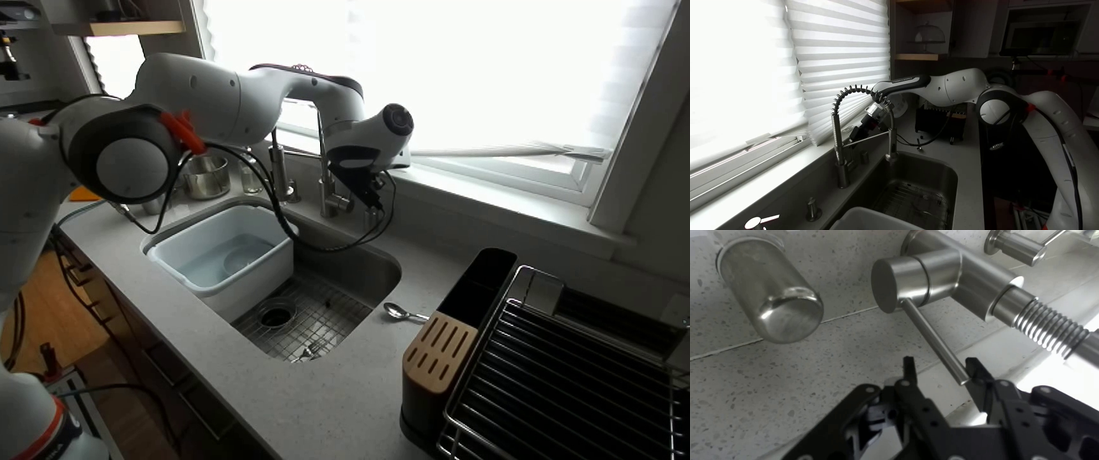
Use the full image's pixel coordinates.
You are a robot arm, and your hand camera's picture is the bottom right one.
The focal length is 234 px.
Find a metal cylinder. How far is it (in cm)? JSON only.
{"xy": [773, 294], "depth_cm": 13.0}
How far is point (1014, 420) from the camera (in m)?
0.089
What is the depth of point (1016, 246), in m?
0.325
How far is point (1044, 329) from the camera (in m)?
0.177
